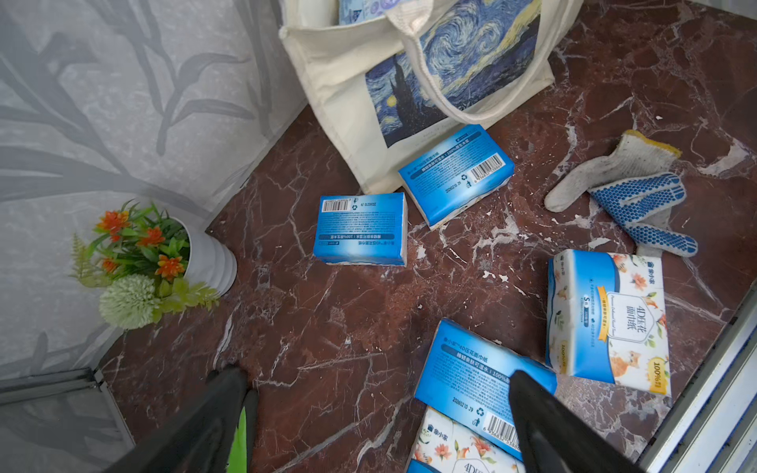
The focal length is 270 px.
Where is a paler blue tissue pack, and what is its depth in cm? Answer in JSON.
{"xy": [466, 168], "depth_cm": 36.1}
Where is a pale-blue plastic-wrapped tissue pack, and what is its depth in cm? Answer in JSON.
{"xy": [361, 232], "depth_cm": 37.4}
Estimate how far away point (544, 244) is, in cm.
38.4
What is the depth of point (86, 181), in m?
0.384
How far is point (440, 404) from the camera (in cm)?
30.2
